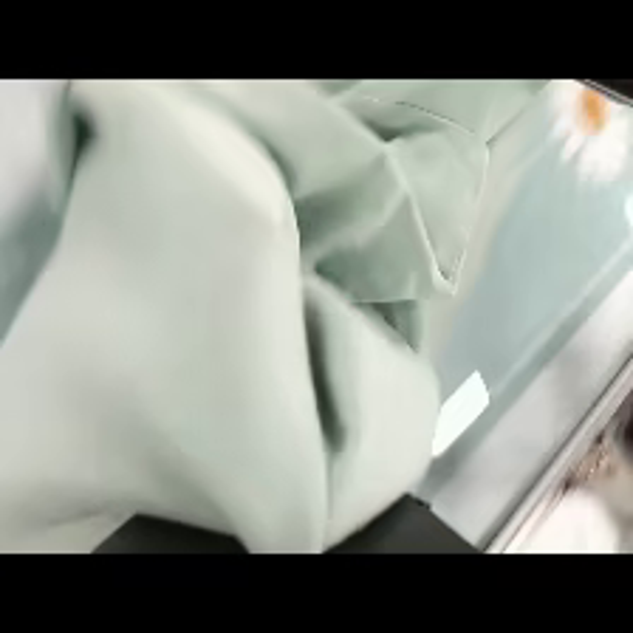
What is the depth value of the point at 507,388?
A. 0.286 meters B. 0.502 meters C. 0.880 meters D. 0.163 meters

B. 0.502 meters

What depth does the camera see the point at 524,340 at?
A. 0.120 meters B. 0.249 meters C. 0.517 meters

C. 0.517 meters

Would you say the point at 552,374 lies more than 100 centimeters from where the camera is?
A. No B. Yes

A. No

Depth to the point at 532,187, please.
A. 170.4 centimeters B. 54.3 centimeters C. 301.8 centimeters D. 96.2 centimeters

B. 54.3 centimeters

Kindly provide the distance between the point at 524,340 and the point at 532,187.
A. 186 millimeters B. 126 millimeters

B. 126 millimeters

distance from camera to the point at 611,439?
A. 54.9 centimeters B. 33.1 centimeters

A. 54.9 centimeters

